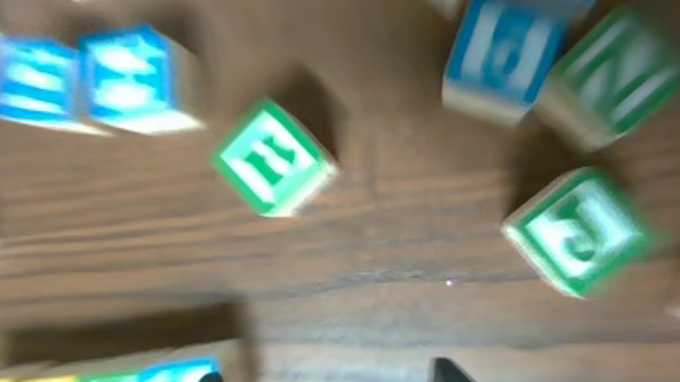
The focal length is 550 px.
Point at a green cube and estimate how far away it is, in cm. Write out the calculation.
Pixel: (271, 162)
Endpoints: (241, 195), (305, 131)
Size in pixels = sqrt((305 - 241)^2 + (195 - 131)^2) = 91 px
Real size: about 3.1 cm
Distance = focal length * real size / size in pixels = 550 * 3.1 / 91 = 18.7 cm
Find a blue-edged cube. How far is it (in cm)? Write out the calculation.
Pixel: (507, 44)
Endpoints: (454, 43), (544, 77)
Size in pixels = sqrt((544 - 454)^2 + (77 - 43)^2) = 96 px
Real size: about 3.0 cm
Distance = focal length * real size / size in pixels = 550 * 3.0 / 96 = 17.2 cm
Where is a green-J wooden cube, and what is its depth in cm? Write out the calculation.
Pixel: (578, 233)
Endpoints: (534, 266), (624, 197)
Size in pixels = sqrt((624 - 534)^2 + (266 - 197)^2) = 113 px
Real size: about 3.3 cm
Distance = focal length * real size / size in pixels = 550 * 3.3 / 113 = 16.1 cm
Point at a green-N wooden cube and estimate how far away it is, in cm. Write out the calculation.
Pixel: (618, 74)
Endpoints: (576, 48), (642, 119)
Size in pixels = sqrt((642 - 576)^2 + (119 - 48)^2) = 97 px
Real size: about 2.9 cm
Distance = focal length * real size / size in pixels = 550 * 2.9 / 97 = 16.4 cm
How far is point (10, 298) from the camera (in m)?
0.25
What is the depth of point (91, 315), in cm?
23.8
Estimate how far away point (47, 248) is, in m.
0.24
